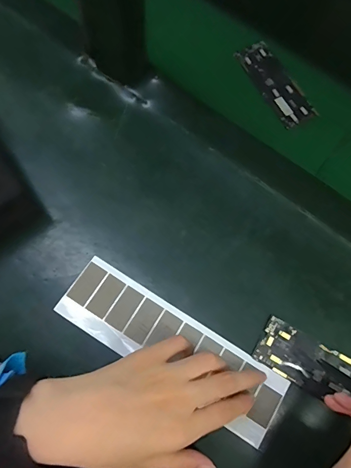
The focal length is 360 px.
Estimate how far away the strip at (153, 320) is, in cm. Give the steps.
Opposite edges: (73, 281), (273, 418)
Physical size ~ 22.5 cm
Size in the image = sqrt((273 - 73)**2 + (418 - 281)**2) = 242 px
Depth = focal length * physical size / size in the image = 360 * 22.5 / 242 = 33.5 cm
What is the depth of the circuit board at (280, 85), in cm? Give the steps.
Opposite edges: (248, 47), (302, 122)
Physical size ~ 11.1 cm
Size in the image = sqrt((302 - 248)**2 + (122 - 47)**2) = 92 px
Depth = focal length * physical size / size in the image = 360 * 11.1 / 92 = 43.4 cm
